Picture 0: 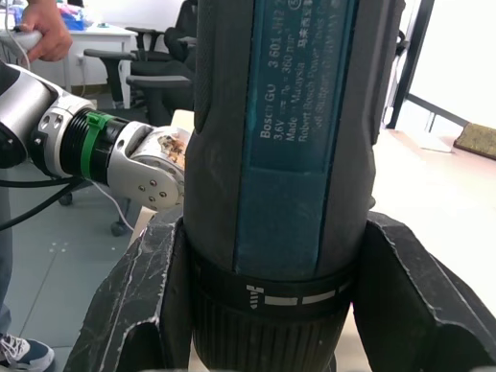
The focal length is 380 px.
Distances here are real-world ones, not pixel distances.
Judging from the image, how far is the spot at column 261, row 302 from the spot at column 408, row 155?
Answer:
Approximately 593 millimeters.
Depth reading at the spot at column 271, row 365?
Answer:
Approximately 82 millimeters.
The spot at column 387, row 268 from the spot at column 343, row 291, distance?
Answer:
Approximately 12 millimeters.
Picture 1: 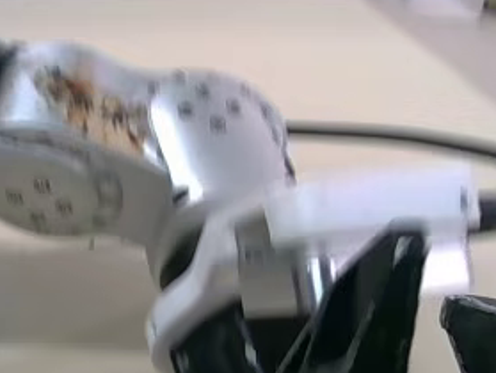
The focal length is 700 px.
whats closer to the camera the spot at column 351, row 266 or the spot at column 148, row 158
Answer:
The spot at column 351, row 266.
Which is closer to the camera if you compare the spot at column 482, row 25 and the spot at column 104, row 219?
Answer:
The spot at column 104, row 219.
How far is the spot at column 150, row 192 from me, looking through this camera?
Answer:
Approximately 213 millimeters.
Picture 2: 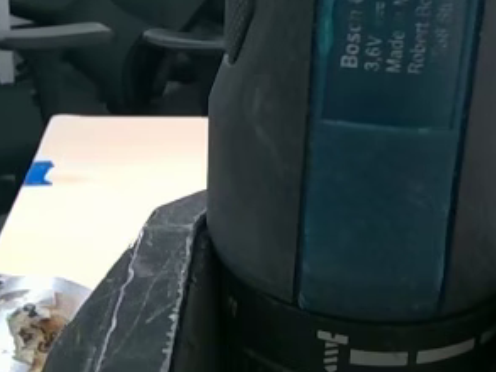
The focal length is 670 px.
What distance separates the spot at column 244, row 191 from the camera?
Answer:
Approximately 70 millimeters.
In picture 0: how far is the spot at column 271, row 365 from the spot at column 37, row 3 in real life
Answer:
Approximately 724 millimeters.
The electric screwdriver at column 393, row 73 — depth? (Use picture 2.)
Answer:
Approximately 60 millimeters.
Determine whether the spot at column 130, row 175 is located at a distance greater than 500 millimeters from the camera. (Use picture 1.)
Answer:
No.
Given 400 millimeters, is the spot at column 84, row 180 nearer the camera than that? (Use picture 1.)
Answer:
Yes.
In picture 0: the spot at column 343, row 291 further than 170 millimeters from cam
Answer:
No.
